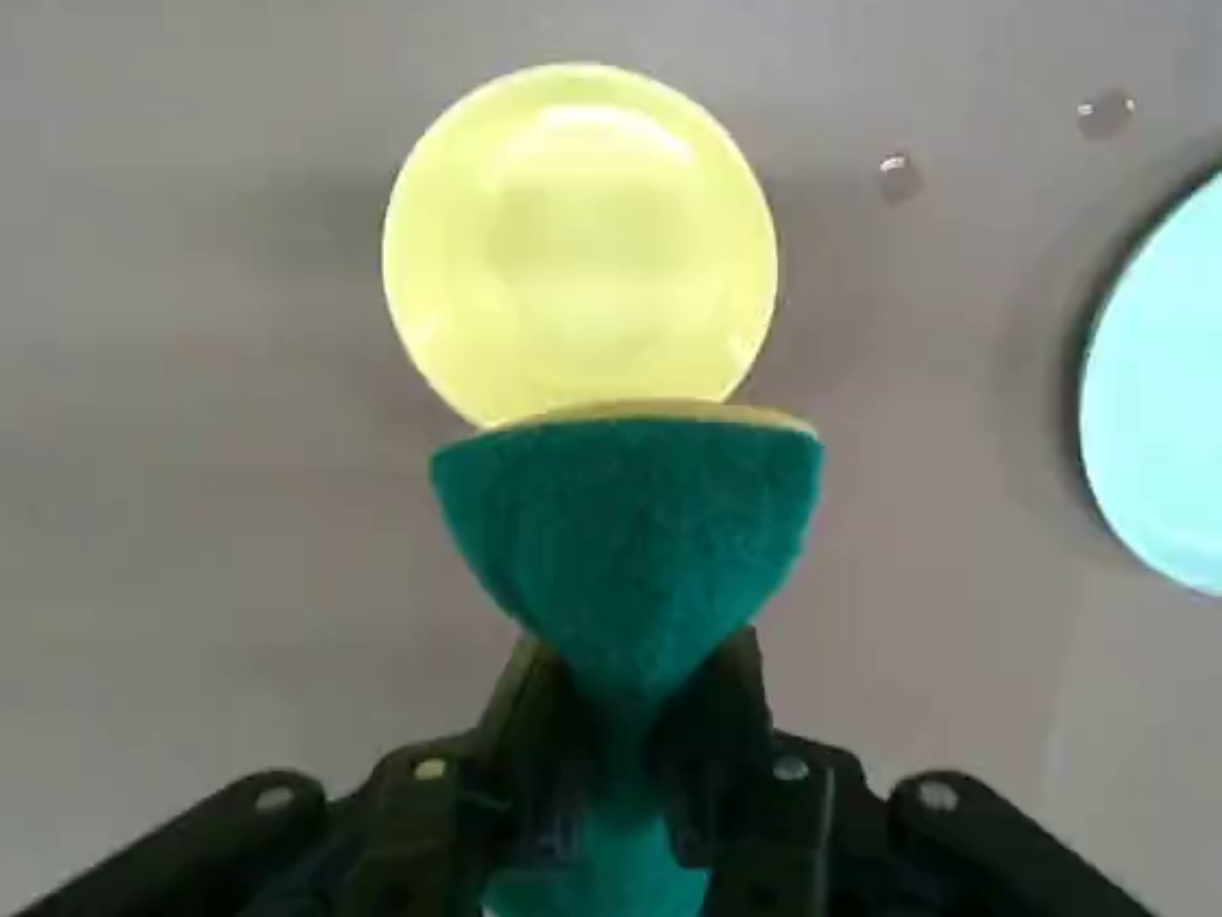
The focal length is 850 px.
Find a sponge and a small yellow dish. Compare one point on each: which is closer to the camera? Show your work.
Sponge: pixel (630, 528), depth ≈ 12.1 cm
Small yellow dish: pixel (582, 255), depth ≈ 29.3 cm
Depths: 12.1 < 29.3
Closer to the camera: sponge
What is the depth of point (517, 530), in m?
0.124
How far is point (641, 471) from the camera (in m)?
0.121
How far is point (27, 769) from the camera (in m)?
0.365
